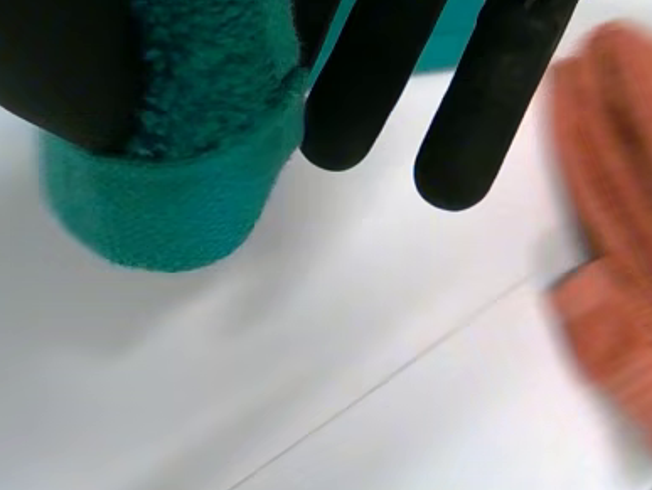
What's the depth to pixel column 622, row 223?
approximately 33.3cm

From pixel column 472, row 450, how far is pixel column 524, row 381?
approximately 4.2cm

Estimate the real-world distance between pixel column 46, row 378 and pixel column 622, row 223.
approximately 26.7cm

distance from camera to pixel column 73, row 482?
approximately 20.5cm

